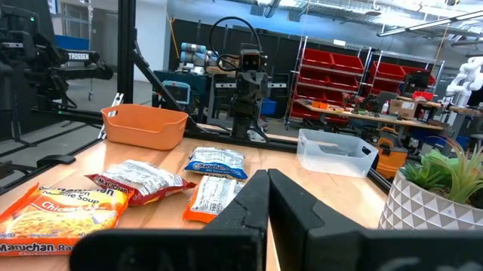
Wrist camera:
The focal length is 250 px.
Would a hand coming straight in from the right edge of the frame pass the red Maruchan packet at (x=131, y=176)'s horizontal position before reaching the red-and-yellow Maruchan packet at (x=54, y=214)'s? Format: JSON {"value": "yes"}
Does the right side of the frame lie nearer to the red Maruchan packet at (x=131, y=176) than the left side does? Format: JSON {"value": "no"}
